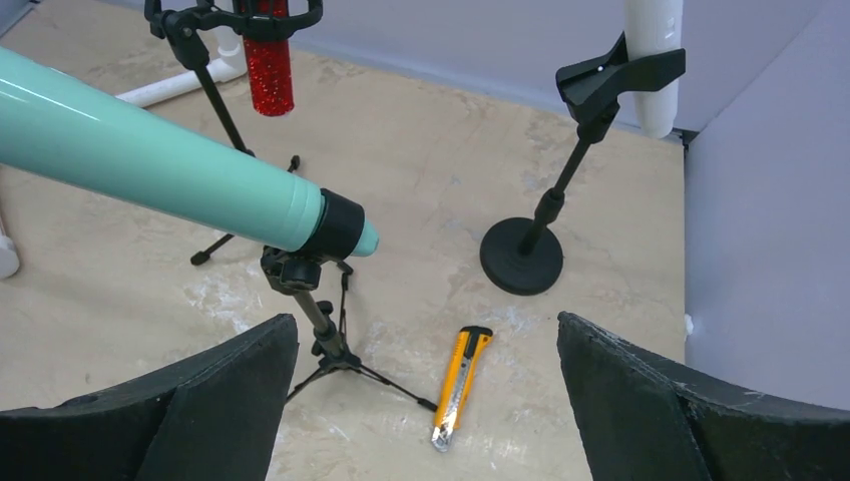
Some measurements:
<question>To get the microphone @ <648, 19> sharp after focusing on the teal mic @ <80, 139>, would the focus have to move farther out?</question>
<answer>yes</answer>
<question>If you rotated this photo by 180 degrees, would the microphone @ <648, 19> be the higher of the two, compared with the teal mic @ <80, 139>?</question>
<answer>no</answer>
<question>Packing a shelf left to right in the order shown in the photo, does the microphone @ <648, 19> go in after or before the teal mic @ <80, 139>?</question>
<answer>after</answer>
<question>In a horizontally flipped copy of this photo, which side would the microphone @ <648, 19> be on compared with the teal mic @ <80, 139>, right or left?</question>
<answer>left</answer>
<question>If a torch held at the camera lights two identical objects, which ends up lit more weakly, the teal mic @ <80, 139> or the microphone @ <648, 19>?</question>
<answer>the microphone</answer>
